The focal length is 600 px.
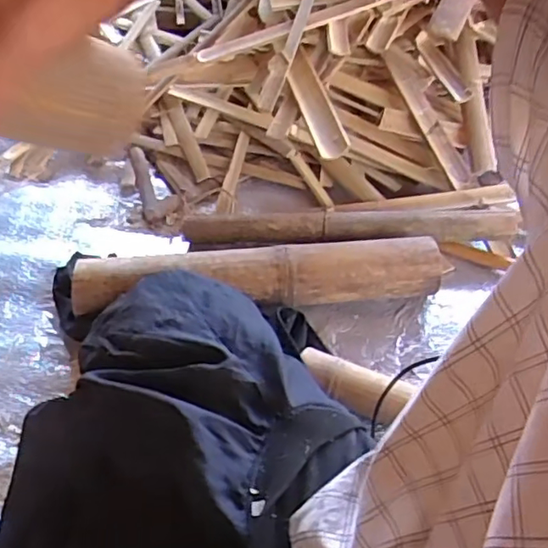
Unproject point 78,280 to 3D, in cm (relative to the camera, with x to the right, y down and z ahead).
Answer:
(-27.4, 0.9, 82.9)

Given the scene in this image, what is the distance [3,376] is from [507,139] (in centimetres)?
71.8

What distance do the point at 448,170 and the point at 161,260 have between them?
1.641 ft

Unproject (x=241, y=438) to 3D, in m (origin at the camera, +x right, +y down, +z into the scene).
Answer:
(-0.032, 0.159, 0.577)

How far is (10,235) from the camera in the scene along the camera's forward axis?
1.024 metres

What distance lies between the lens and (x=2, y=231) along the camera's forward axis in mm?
1035

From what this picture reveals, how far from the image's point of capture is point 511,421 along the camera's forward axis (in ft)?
1.178

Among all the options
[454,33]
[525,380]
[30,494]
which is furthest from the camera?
[454,33]

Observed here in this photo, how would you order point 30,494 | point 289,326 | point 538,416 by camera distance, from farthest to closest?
point 289,326 → point 30,494 → point 538,416

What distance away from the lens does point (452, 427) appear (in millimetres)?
422

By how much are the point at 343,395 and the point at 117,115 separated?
0.511m

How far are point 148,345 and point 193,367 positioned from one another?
63mm

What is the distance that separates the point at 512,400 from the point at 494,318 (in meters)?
0.052

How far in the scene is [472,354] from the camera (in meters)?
0.395

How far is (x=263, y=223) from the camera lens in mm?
967

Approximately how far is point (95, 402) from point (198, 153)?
62.1cm

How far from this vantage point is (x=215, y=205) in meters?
1.057

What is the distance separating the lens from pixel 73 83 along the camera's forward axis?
30.3 centimetres

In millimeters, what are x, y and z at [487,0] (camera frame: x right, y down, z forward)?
(143, -183, 403)

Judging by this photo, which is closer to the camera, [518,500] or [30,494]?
[518,500]

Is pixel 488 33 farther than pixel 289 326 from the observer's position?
Yes

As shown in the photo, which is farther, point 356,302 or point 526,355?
point 356,302

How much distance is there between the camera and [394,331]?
862 millimetres
